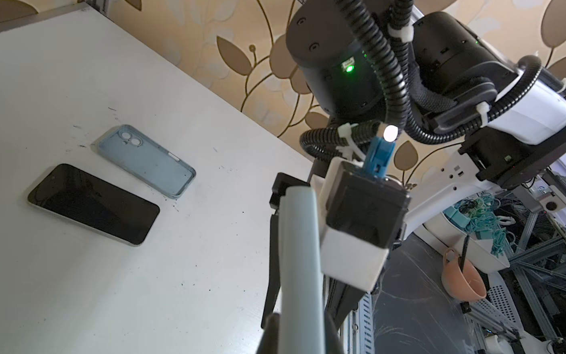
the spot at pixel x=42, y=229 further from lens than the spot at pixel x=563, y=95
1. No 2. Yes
2. Yes
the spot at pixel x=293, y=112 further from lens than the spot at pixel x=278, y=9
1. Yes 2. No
1. Yes
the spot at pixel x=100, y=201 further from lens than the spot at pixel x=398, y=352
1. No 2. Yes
1. No
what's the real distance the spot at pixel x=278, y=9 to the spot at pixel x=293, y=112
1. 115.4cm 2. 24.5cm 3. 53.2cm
2. 24.5cm
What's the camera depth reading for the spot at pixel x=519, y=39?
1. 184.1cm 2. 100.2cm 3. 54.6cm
3. 54.6cm
